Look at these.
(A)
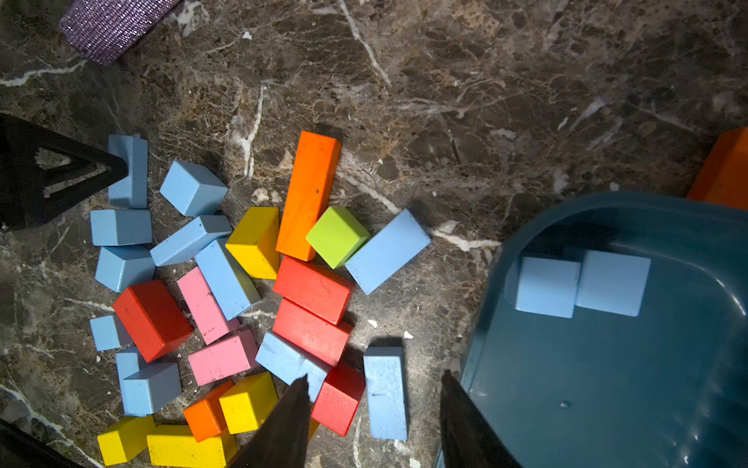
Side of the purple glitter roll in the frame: left.
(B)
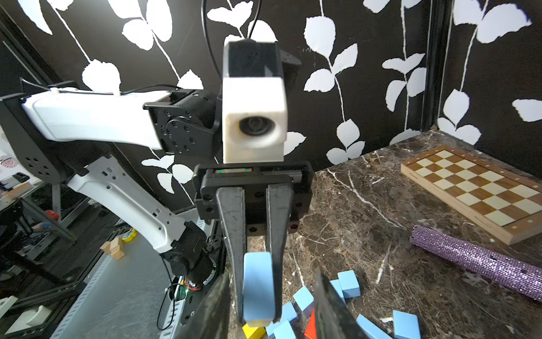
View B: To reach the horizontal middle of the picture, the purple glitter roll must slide left.
